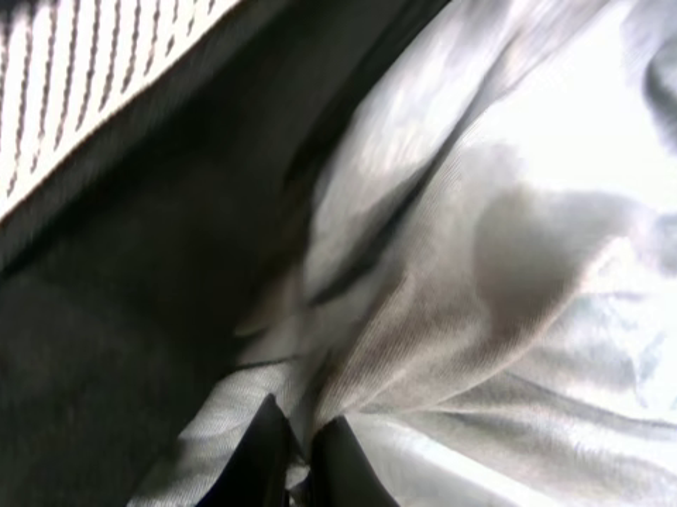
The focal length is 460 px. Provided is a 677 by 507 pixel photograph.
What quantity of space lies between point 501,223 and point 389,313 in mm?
33

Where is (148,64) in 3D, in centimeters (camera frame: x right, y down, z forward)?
(-2.3, -2.3, 5.3)

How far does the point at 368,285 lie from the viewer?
0.335 feet

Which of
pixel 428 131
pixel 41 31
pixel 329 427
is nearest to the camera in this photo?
pixel 41 31

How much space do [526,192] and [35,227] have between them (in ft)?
0.312

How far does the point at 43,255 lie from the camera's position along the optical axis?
0.052 m

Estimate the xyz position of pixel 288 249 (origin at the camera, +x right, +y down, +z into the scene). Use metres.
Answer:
(-0.010, -0.001, 0.092)

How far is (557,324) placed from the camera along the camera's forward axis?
12.1cm

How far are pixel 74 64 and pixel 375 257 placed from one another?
0.069 meters

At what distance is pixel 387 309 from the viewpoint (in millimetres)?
103

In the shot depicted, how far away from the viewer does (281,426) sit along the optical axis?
0.255 feet

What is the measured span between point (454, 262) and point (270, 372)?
48 millimetres

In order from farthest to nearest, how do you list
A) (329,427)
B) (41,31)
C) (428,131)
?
(428,131) → (329,427) → (41,31)

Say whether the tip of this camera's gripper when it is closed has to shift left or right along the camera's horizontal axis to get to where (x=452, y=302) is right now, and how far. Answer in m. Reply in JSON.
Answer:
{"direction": "right", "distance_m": 0.034}

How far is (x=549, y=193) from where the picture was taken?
0.349 ft

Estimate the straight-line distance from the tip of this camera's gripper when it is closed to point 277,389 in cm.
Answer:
0.8

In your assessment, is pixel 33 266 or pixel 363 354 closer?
pixel 33 266

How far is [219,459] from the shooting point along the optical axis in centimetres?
10.2

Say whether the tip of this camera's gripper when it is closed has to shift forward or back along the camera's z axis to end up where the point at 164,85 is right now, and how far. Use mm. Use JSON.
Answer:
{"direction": "back", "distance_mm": 39}

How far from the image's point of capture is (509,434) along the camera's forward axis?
130 mm

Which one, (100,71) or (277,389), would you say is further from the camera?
(277,389)

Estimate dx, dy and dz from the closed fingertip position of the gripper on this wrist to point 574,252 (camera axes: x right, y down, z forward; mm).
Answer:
(64, -34, 17)

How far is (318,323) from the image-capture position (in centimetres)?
10.1

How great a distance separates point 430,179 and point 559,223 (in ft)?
0.108

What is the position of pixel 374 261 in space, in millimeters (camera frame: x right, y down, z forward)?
(8, 2, 102)

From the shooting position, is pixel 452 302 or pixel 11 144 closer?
pixel 11 144

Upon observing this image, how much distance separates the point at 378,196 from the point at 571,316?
6.3cm
